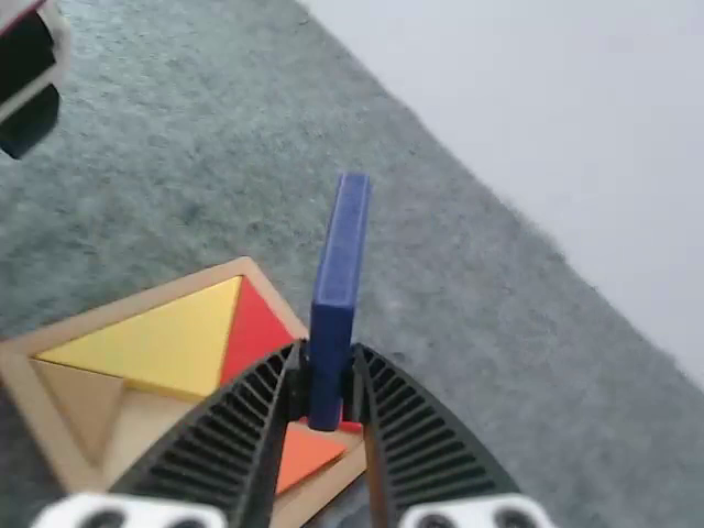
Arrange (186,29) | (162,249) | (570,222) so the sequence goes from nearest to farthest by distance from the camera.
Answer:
(162,249)
(186,29)
(570,222)

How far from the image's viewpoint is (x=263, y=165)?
307 millimetres

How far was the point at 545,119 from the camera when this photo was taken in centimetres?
38.7

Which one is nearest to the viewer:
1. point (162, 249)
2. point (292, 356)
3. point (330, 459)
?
point (292, 356)

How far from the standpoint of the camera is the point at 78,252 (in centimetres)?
22.5

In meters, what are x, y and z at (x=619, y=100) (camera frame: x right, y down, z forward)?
(0.182, -0.116, 0.352)

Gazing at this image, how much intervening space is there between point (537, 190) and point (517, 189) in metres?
0.02

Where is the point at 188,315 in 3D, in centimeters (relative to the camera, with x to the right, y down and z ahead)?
(-7.7, 2.2, 21.9)

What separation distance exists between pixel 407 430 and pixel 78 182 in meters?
0.22

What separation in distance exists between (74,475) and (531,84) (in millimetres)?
377

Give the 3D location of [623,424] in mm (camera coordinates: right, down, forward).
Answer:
(158, 97, 303)

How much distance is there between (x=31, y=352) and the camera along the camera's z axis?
186 millimetres

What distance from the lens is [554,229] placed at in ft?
1.34

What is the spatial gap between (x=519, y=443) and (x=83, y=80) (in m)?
0.31

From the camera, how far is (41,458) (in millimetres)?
177

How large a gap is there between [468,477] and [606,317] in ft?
1.06

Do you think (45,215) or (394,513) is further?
(45,215)

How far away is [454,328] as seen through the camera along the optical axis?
29.3cm

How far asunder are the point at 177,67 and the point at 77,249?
15.7 cm

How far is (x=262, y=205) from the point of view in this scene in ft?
0.94

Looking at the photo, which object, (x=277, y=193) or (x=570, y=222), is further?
(x=570, y=222)

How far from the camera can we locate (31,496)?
6.67 inches
